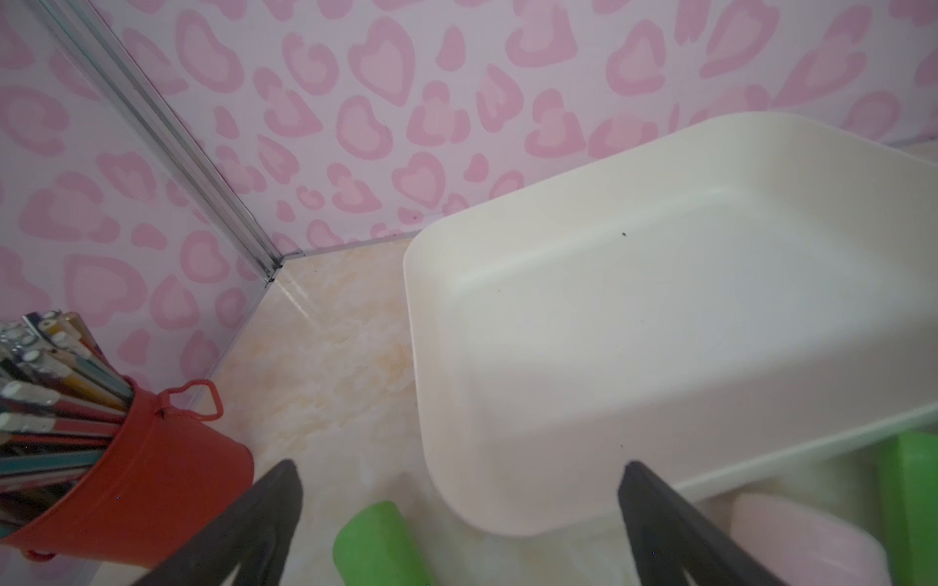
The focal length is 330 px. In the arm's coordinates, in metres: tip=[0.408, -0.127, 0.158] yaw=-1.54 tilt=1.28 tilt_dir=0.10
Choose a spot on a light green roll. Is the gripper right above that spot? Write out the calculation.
Light green roll: pixel (376, 554)
Where the gripper would land: (518, 569)
Gap right in the image: about -0.076 m
Gap up in the image: about 0.004 m
Image right, in the arm's axes = (cos(yaw), sin(yaw)) = (cos(-1.54), sin(-1.54)) = (0.031, -1.000)
Image up, in the arm's axes = (-sin(yaw), cos(yaw)) = (1.000, 0.031)
Move = gap right * image right + gap up * image up = -0.076 * (0.031, -1.000) + 0.004 * (1.000, 0.031) = (0.002, 0.076) m
Goal = tip + move = (0.408, -0.127) + (0.002, 0.076) = (0.410, -0.051) m
Distance to move = sqrt(0.002^2 + 0.076^2) = 0.076 m
Lined up (within 0.02 m)? 0.076 >= 0.02, so no
